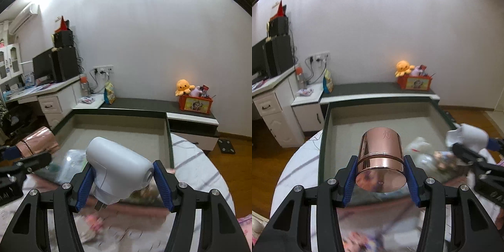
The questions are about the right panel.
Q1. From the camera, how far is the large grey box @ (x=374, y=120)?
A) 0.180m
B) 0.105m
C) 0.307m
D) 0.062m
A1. C

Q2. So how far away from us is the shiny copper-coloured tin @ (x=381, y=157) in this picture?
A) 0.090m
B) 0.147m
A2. A

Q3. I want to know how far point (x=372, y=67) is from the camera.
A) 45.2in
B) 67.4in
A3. A

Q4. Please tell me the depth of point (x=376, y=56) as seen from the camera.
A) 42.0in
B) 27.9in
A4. A

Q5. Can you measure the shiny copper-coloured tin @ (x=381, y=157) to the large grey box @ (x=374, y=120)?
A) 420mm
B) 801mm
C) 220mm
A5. C

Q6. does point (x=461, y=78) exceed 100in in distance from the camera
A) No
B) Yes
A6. A

